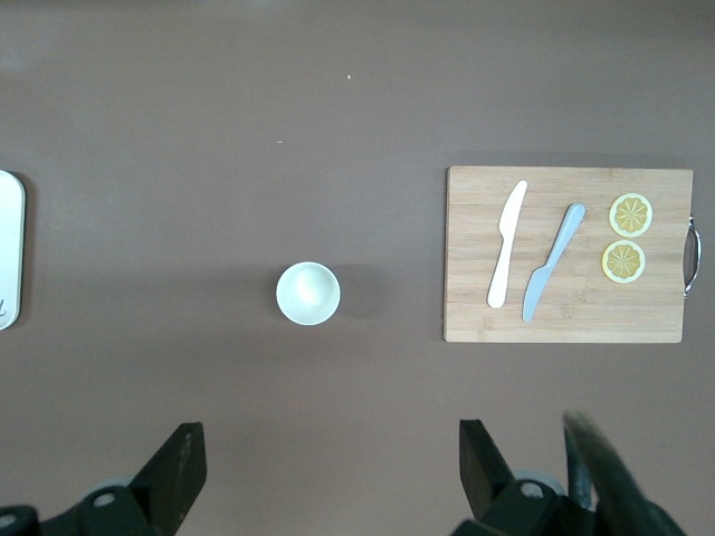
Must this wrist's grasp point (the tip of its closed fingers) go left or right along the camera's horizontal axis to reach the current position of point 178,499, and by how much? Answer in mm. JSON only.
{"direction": "left", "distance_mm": 43}

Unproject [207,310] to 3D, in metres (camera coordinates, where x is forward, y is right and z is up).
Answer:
(0.598, -0.212, -0.057)

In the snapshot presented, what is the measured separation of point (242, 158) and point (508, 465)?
0.570 metres

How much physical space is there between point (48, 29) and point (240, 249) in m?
0.385

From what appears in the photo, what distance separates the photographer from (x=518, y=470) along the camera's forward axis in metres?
0.615

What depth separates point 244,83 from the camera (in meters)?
0.576

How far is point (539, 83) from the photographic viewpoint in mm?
578

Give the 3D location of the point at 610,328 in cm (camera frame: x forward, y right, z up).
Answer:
(59.0, 34.4, -8.1)

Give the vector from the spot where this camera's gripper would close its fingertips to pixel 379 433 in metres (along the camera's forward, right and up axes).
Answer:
(0.447, 0.038, -0.173)

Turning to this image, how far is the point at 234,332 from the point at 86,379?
8.68 inches

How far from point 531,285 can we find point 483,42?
332 millimetres

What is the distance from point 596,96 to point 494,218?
0.217 meters

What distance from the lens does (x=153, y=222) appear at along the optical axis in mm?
589

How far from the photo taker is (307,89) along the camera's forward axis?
1.895 feet

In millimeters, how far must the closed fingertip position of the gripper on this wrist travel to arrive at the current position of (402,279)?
440

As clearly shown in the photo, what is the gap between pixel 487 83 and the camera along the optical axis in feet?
1.896

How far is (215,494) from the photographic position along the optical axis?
0.615 metres

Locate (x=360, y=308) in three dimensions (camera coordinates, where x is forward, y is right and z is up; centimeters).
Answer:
(59.9, 0.0, -5.4)

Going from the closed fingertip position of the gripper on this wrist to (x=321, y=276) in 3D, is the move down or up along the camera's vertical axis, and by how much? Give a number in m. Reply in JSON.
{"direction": "up", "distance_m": 0.051}

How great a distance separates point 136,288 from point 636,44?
2.479 ft

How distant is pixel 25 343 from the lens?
59.9 centimetres

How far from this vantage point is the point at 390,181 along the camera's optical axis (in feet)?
1.925
